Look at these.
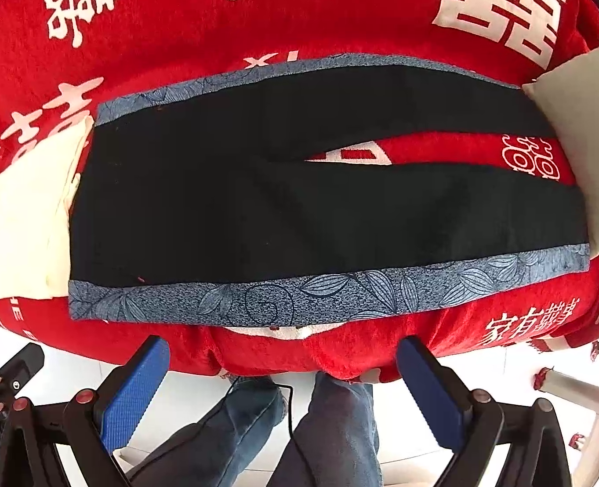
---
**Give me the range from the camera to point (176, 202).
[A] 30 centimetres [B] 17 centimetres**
A

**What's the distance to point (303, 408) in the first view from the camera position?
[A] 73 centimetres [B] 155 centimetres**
A

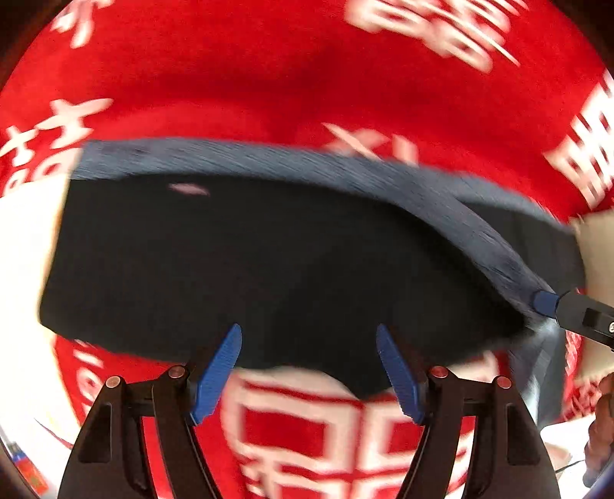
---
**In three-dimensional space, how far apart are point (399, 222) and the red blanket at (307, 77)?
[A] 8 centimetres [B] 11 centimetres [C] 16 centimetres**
C

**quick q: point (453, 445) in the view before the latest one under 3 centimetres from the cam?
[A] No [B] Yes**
A

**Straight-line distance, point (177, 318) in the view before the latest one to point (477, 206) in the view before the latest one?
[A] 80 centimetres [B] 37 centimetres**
B

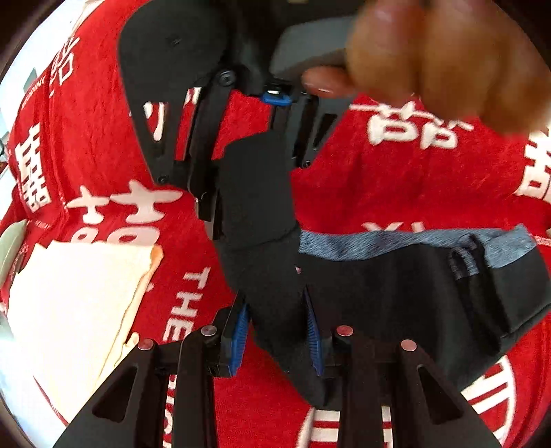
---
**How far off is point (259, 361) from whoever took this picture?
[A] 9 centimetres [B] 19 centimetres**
B

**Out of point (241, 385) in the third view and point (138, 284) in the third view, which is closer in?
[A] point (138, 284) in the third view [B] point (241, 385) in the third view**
B

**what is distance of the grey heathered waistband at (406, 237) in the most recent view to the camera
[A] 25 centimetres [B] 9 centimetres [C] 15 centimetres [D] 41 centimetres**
A

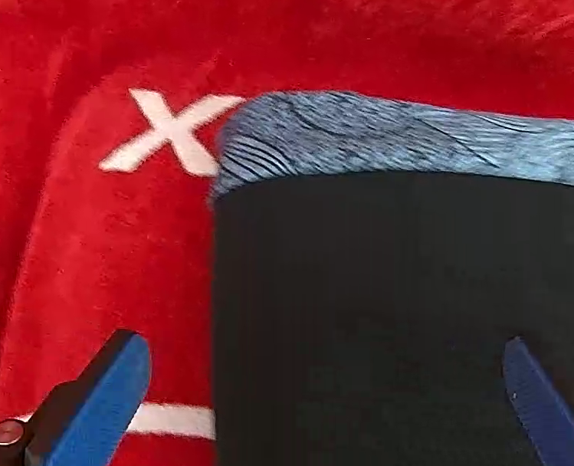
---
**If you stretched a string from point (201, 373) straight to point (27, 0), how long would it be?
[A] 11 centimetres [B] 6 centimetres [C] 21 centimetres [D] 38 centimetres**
C

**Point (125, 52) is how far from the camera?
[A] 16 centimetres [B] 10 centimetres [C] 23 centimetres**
C

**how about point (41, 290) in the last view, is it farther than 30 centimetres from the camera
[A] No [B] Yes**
A

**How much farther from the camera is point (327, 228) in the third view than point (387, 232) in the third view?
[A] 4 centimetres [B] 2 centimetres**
A

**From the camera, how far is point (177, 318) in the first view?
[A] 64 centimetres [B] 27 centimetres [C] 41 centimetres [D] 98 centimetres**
B

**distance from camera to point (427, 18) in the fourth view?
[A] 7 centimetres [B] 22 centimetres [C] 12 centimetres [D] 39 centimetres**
B

